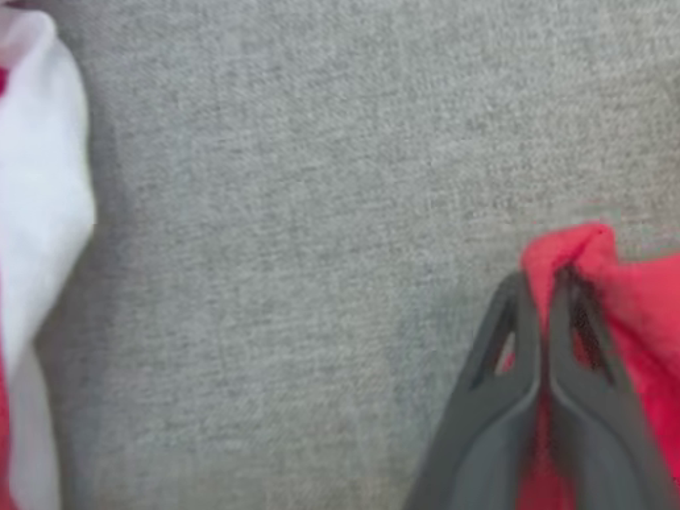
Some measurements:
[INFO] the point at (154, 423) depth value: 4.9 inches
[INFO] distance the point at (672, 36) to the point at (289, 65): 2.8 inches
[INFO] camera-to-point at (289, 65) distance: 5.0 inches
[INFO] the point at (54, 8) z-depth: 5.7 inches
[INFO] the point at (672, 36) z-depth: 4.1 inches
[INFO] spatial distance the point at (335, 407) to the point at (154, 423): 1.3 inches
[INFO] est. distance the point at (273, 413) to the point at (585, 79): 3.2 inches
